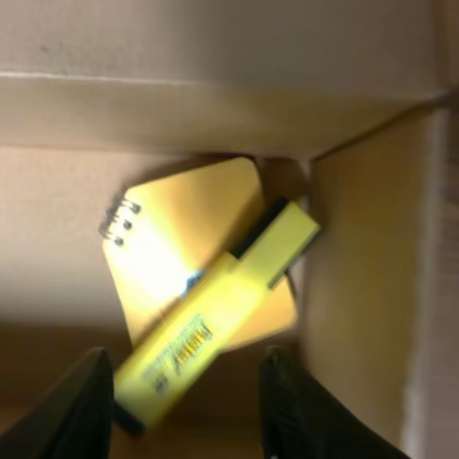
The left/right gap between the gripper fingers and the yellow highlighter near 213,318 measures 0.5 inches right.
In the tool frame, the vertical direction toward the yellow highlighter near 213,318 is down.
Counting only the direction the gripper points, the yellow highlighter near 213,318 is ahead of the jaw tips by 2.6 inches.
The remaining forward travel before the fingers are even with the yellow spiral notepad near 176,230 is 3.7 inches.
